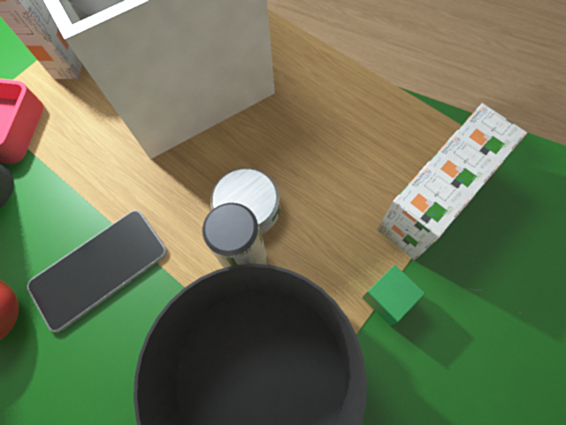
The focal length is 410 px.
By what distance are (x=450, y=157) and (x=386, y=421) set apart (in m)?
0.29

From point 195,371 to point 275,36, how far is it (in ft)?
1.60

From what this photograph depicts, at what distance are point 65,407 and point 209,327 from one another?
179 mm

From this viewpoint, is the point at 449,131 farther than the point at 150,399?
Yes

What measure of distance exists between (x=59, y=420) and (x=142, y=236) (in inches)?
8.62

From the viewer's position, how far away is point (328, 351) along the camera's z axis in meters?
0.46

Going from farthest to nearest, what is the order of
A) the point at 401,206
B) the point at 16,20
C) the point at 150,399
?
the point at 16,20, the point at 401,206, the point at 150,399

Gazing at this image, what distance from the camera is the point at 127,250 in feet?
1.67

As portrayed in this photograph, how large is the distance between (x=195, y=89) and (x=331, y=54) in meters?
0.23

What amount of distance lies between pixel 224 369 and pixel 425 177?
1.000 ft

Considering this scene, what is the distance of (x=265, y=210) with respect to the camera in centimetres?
49.2

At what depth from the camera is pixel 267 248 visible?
1.677 feet

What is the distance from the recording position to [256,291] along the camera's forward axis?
0.49m

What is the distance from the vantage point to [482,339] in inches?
18.33

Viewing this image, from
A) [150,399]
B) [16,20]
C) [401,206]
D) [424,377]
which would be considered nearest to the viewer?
[150,399]

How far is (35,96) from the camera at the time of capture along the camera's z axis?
58.5 cm

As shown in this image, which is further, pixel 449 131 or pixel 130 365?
pixel 449 131

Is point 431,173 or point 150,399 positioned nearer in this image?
point 150,399

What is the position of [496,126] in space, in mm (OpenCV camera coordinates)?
(236, -95, 452)

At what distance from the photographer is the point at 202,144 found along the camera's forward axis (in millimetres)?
567

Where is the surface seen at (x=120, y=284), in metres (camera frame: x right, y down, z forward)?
(-0.195, 0.087, 0.493)

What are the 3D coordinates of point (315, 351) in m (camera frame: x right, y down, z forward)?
(0.036, 0.157, 0.462)

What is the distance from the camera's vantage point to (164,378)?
16.44 inches
